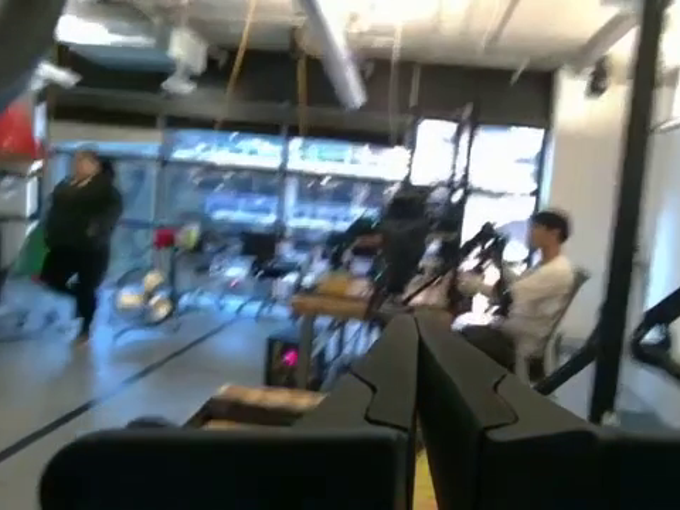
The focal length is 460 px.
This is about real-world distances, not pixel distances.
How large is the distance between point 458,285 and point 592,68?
121.97 inches

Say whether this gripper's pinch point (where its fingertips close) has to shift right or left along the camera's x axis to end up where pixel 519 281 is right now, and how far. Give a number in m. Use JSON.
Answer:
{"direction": "right", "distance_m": 0.964}

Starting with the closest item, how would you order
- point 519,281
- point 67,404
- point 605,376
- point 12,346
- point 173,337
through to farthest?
point 605,376 → point 519,281 → point 67,404 → point 12,346 → point 173,337

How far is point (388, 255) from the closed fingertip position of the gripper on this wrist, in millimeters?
657

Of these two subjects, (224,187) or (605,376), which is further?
(224,187)

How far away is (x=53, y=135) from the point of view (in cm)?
536.4

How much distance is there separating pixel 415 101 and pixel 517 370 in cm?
323.2

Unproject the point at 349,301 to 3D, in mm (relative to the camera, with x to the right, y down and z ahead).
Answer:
(51, 227, 2261)

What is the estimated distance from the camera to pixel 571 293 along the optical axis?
2381 millimetres

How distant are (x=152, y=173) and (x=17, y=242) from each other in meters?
1.423

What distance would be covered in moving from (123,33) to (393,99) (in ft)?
8.841

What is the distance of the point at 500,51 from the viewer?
4.431 meters

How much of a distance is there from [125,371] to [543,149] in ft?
14.180

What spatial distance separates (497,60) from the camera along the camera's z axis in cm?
458.2

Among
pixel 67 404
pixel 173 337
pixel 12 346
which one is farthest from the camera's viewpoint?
pixel 173 337

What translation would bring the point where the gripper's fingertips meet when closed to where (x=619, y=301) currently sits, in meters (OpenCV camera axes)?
(0.484, 0.062, 0.674)

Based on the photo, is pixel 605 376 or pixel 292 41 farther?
pixel 292 41

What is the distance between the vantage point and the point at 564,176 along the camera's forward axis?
14.292 feet

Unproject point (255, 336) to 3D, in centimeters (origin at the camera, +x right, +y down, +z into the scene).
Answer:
(-85.1, 83.7, 477.1)

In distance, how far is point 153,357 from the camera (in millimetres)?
3987

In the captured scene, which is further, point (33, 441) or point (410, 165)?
point (410, 165)

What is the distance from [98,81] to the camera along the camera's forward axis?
17.254 feet

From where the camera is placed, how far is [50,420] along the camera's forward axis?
2.793 metres

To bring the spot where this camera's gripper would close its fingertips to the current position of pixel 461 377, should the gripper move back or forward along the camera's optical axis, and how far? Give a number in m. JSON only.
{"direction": "back", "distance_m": 0.037}

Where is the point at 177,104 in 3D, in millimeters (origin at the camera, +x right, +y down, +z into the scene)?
(-1759, -1649, 5159)

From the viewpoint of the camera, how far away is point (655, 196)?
4.163 m

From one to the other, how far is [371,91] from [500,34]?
4.559ft
